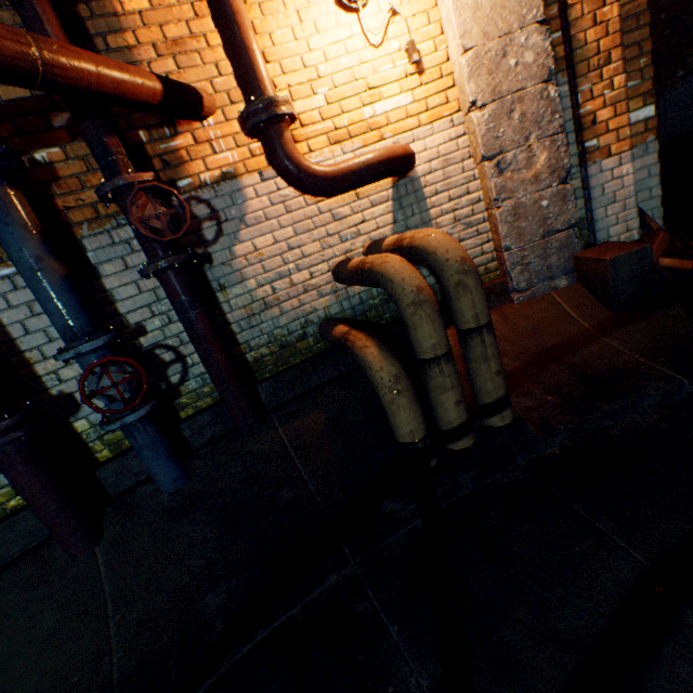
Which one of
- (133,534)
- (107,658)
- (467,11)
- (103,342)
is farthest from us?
(467,11)

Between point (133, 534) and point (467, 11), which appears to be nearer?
point (133, 534)

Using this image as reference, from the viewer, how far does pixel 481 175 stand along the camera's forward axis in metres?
2.97

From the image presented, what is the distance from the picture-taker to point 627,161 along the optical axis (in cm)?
289

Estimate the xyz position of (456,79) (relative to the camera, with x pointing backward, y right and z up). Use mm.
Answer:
(-2779, 882, 2141)

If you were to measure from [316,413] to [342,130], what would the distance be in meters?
2.28

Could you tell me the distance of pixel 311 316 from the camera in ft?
9.96

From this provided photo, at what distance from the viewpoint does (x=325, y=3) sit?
2549 millimetres

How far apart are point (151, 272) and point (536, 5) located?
3314 millimetres

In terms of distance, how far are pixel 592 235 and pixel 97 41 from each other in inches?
159

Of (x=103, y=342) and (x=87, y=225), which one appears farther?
(x=87, y=225)

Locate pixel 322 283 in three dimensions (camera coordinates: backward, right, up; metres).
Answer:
(-3.00, -0.21, 0.55)

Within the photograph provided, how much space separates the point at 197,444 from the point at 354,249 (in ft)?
6.75

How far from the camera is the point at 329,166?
246cm

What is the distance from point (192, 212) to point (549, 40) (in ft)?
9.70

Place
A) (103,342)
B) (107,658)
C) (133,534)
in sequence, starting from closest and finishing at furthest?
(107,658)
(103,342)
(133,534)

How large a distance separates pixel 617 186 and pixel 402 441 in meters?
2.90

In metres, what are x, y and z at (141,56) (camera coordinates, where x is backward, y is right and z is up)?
(-2.32, -1.37, 1.94)

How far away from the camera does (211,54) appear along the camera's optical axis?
245 cm

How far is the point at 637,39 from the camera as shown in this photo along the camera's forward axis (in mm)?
2738

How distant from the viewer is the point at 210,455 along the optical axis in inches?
103

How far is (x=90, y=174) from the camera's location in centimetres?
230

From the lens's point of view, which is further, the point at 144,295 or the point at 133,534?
the point at 144,295
